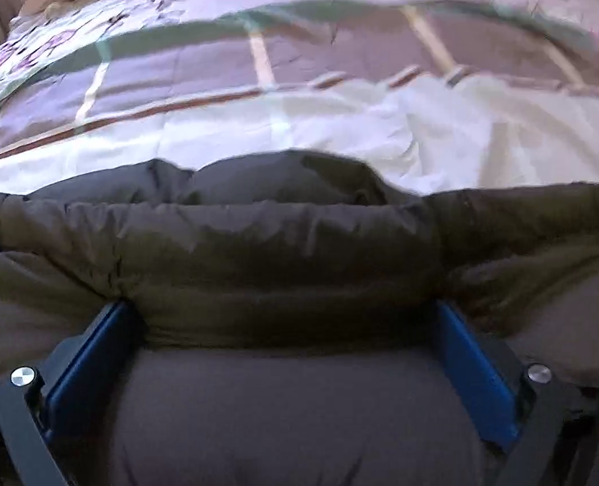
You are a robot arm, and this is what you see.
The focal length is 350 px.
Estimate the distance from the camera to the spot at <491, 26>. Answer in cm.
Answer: The spot at <491, 26> sits 32.8 centimeters from the camera.
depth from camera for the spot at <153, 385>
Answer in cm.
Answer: From where the picture was taken, the spot at <153, 385> is about 10.6 centimeters away.
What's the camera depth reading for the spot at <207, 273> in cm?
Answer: The range from the camera to the spot at <207, 273> is 11.7 centimeters.
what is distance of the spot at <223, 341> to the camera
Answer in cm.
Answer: The depth at the spot at <223, 341> is 12.4 centimeters.
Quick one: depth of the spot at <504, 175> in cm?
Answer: The distance between the lens and the spot at <504, 175> is 22.7 centimeters.
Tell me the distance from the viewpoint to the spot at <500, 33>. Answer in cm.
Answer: The spot at <500, 33> has a depth from the camera of 32.0 centimeters.
